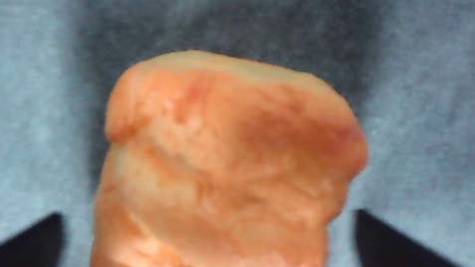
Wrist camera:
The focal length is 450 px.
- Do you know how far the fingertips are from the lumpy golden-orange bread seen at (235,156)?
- 46 mm
